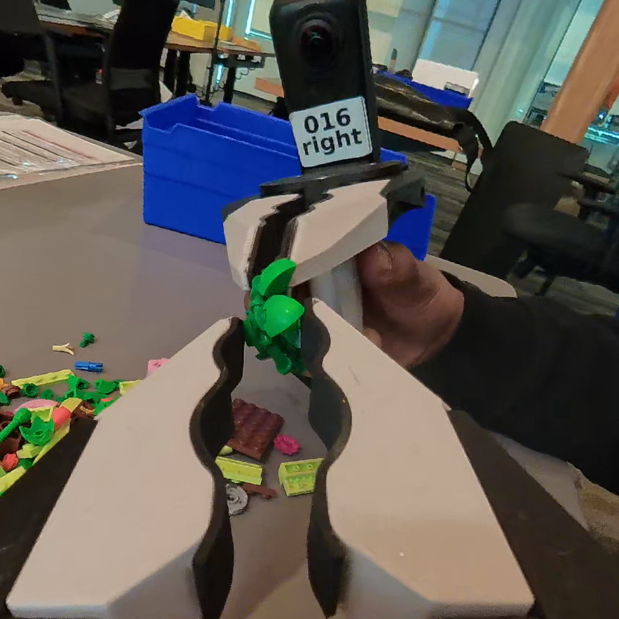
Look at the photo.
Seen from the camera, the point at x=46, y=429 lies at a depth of 21.9 cm.
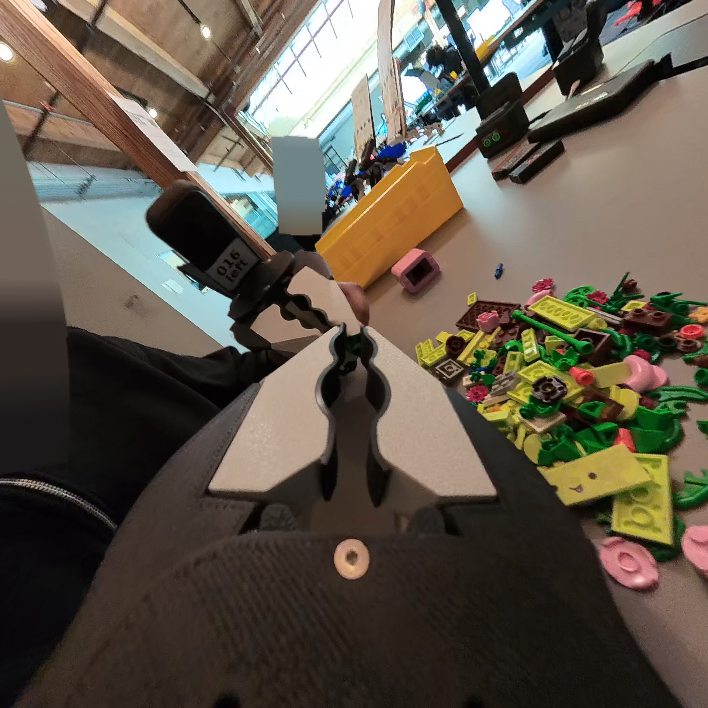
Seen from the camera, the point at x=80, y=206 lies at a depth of 371.4 cm.
